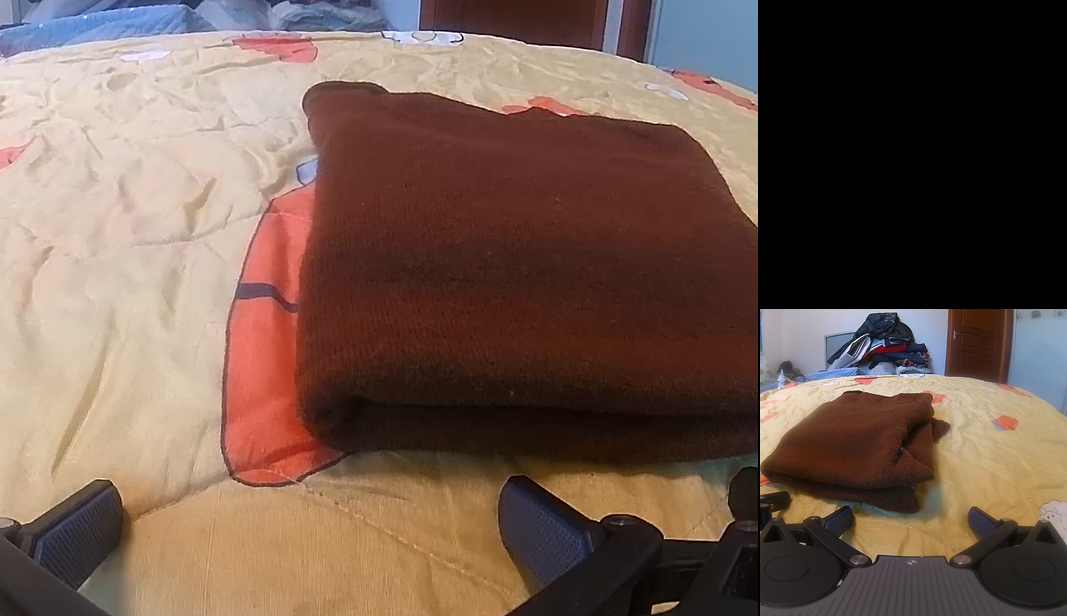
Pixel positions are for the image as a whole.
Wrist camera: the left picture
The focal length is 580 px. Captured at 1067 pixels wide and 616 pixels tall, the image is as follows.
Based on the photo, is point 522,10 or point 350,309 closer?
point 350,309

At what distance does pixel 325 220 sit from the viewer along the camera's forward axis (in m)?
0.200

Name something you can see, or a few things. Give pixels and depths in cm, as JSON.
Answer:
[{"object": "yellow quilt", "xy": [8, 265], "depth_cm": 21.9}, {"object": "brown knit sweater", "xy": [548, 280], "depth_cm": 17.5}]

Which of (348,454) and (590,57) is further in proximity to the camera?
(590,57)

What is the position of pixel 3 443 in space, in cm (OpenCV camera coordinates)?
(-11.2, 3.9, 14.6)

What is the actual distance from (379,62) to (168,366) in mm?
446

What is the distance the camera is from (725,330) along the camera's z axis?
165mm

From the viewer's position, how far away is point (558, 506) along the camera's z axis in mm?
113

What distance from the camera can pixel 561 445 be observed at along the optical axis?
155mm

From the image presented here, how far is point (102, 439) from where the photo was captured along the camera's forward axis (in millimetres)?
154

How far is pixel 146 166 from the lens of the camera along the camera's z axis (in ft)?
1.010

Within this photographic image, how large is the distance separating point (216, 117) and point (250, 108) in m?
0.029

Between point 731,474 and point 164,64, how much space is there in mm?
543

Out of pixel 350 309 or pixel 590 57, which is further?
pixel 590 57

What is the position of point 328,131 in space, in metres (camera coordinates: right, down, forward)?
(-0.023, -0.087, 0.279)

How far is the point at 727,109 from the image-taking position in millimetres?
582

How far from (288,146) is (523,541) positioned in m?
0.275

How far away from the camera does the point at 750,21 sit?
96.9 cm
